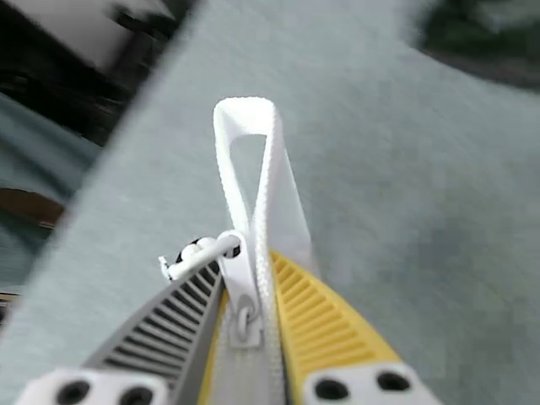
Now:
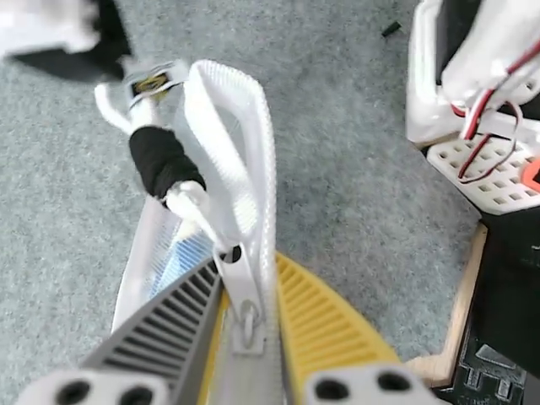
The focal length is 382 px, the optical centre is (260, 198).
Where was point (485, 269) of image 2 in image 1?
out of view
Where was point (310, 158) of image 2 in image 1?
[496, 261]
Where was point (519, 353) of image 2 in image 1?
out of view
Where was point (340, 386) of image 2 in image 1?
on the gripper
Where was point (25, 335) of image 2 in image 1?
hidden
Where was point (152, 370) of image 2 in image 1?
on the gripper
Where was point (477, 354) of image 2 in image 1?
out of view
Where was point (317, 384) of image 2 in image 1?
on the gripper
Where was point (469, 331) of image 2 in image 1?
out of view
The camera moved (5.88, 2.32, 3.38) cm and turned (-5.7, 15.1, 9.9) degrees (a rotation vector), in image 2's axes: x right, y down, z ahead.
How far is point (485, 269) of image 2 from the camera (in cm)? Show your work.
Same point in image 1: out of view, so can't triangulate
Depth: about 24.5 cm
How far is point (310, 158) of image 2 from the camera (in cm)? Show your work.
Same point in image 1: (496, 261)
Lens distortion: small
With the camera's turn undone = (496, 261) rotated by (5.7, -15.1, -9.9) degrees = (376, 189)
Parallax in x = 376 - 310 = 66 px
Pixels from centre = 376 - 260 = 116 px
Depth = (focal length * move right - pixels from centre * move ahead) / parallax = (382 * 5.88 - 116 * 3.38) / 66 = (2246.16 - 392.08) / 66 = 1854.08 / 66 = 28.1 cm
